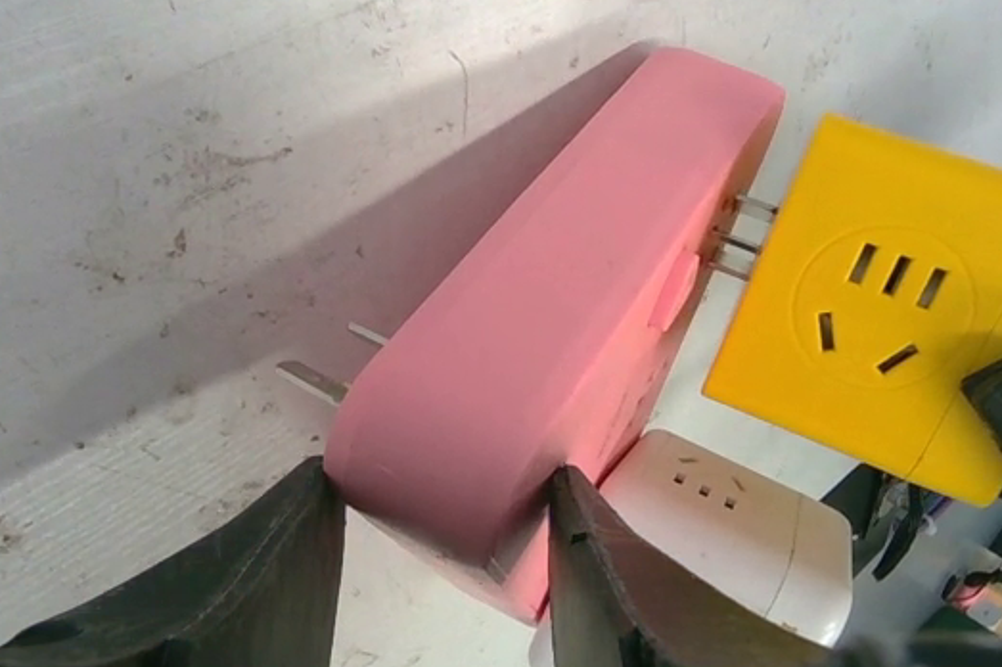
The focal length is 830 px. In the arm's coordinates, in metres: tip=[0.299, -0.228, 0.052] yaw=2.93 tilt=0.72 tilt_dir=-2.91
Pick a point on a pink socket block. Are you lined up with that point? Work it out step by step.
Pink socket block: at (508, 388)
Where the gripper would land if lowered straight down: (318, 367)
Offset right in the picture ≈ 0.004 m
Offset up in the picture ≈ 0.025 m, ignoring height (the point only appears below the landing spot because of the viewpoint)
Picture right, in the arm's axes = (cos(yaw), sin(yaw)) = (cos(2.93), sin(2.93)) = (-0.978, 0.210)
Picture up, in the arm's axes = (-sin(yaw), cos(yaw)) = (-0.210, -0.978)
Move = offset right × picture right + offset up × picture up = 0.004 × (-0.978, 0.210) + 0.025 × (-0.210, -0.978) = (-0.009, -0.024) m
Target = tip + move = (0.299, -0.228) + (-0.009, -0.024) = (0.290, -0.252) m
Distance to move = √((-0.009)² + (-0.024)²) = 0.026 m
Lined up (within 0.02 m)? 0.026 ≥ 0.02, so no
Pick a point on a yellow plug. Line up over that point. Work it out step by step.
Yellow plug: at (941, 263)
Where the gripper would land if lowered straight down: (318, 367)
Offset right in the picture ≈ 0.082 m
Offset up in the picture ≈ 0.033 m
Picture right, in the arm's axes = (cos(yaw), sin(yaw)) = (cos(2.93), sin(2.93)) = (-0.978, 0.210)
Picture up, in the arm's axes = (-sin(yaw), cos(yaw)) = (-0.210, -0.978)
Move = offset right × picture right + offset up × picture up = 0.082 × (-0.978, 0.210) + 0.033 × (-0.210, -0.978) = (-0.087, -0.015) m
Target = tip + move = (0.299, -0.228) + (-0.087, -0.015) = (0.212, -0.243) m
Distance to move = √((-0.087)² + (-0.015)²) = 0.088 m
Lined up before moving (within 0.02 m)? 0.088 ≥ 0.02, so no
